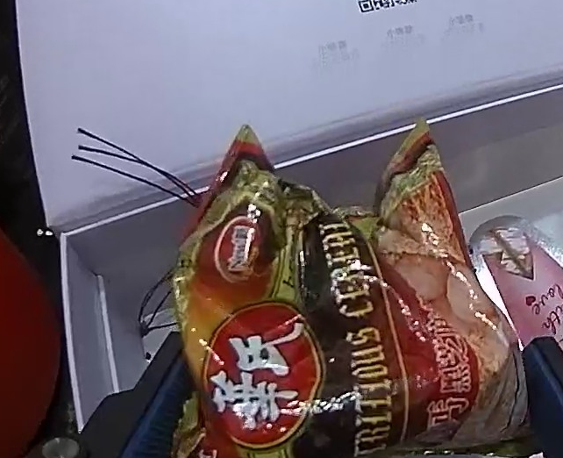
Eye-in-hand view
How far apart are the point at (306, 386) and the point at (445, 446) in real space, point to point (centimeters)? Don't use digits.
three centimetres
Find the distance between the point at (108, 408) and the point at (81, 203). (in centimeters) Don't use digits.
seven centimetres
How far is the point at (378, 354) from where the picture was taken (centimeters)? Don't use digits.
eight centimetres
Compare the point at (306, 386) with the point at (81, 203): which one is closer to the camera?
the point at (306, 386)
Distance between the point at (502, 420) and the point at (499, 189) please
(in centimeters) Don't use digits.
twelve centimetres
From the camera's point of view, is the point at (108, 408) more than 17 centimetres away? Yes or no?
no
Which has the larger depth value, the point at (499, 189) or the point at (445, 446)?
the point at (499, 189)
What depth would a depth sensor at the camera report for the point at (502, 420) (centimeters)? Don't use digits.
nine centimetres
